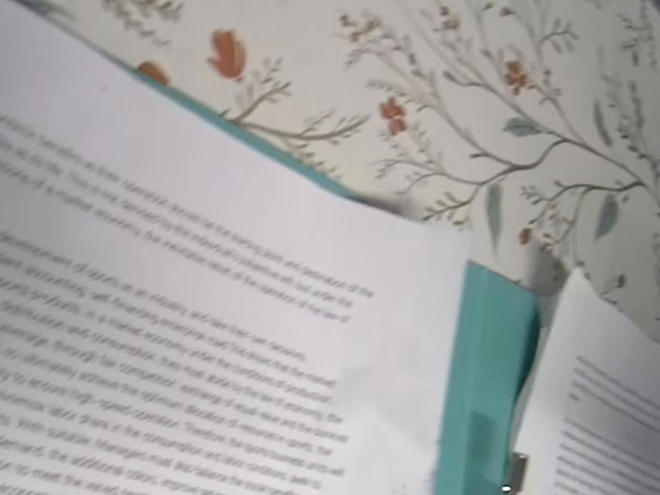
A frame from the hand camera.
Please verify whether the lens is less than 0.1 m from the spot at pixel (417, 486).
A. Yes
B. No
B. No
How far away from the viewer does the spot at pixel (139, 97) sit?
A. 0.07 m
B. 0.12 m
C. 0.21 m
C. 0.21 m
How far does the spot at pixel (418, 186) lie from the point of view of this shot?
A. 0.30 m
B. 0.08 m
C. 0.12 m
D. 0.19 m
A. 0.30 m
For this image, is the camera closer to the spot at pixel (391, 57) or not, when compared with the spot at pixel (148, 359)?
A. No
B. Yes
A. No
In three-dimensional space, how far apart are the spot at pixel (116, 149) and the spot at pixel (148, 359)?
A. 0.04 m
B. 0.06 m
B. 0.06 m
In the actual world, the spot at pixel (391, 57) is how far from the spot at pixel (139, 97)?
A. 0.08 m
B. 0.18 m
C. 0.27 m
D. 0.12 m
D. 0.12 m
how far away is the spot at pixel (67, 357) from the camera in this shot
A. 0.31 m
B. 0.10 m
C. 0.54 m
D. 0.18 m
D. 0.18 m
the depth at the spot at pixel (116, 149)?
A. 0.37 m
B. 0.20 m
B. 0.20 m
